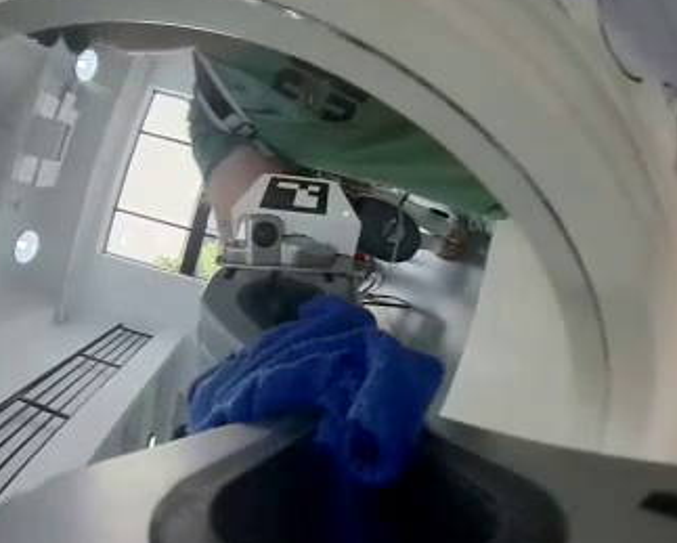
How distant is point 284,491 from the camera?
7.8 centimetres

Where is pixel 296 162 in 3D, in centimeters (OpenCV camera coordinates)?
(-7.4, -19.1, 53.2)

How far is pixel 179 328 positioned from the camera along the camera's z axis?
15.161 feet

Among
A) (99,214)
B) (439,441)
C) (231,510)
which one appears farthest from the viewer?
(99,214)

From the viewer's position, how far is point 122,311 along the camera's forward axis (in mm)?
4386

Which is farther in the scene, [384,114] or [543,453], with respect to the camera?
[384,114]

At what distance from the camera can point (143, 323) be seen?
176.58 inches

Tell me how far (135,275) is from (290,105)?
5.039m

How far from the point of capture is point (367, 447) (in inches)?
3.35

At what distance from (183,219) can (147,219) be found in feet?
1.887

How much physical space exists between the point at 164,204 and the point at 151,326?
1913 mm

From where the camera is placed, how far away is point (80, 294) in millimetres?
4162

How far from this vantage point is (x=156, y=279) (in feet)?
14.812

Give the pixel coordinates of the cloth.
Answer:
(315, 378)

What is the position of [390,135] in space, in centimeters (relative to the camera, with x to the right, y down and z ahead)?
(7.9, -20.6, 44.8)

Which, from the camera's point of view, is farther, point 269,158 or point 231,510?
point 269,158

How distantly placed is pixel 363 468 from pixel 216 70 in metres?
0.530

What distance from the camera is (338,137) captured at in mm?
469
